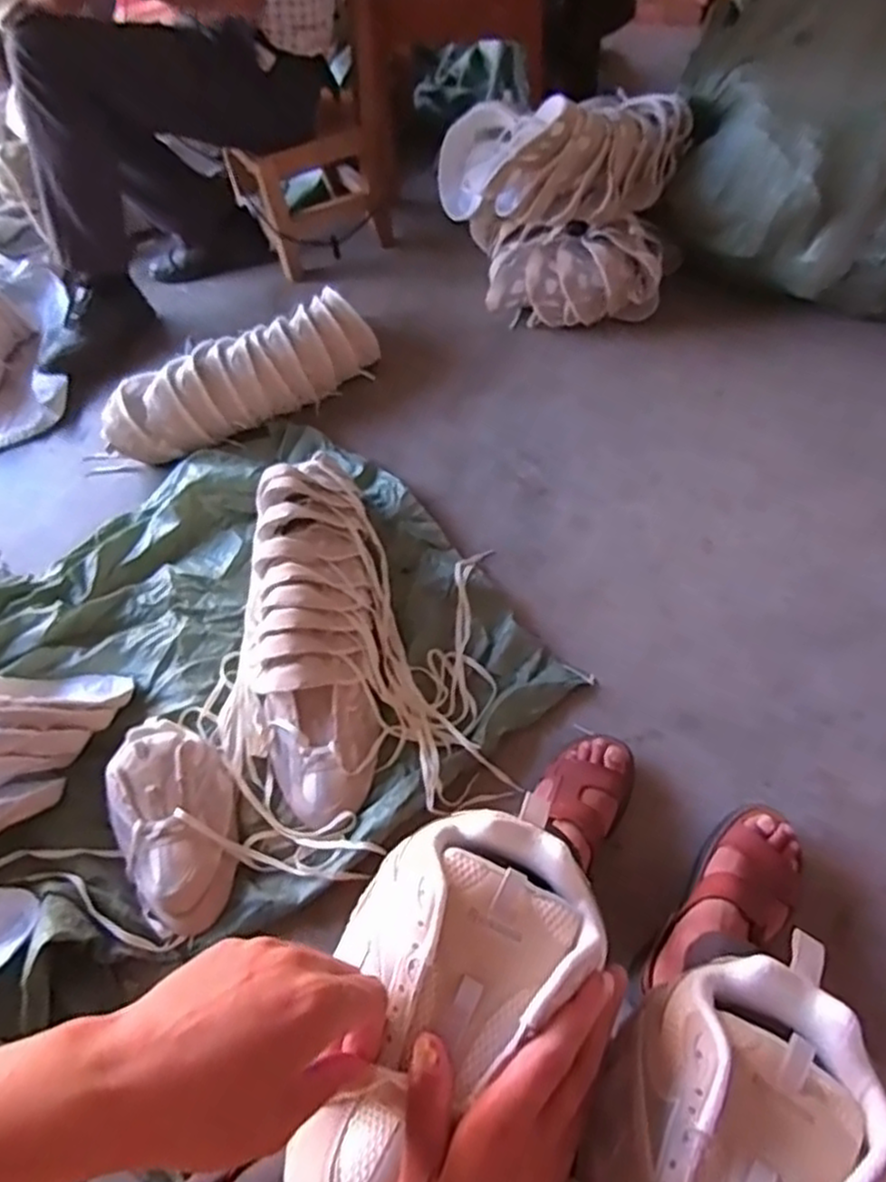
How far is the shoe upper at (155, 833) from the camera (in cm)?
89.5
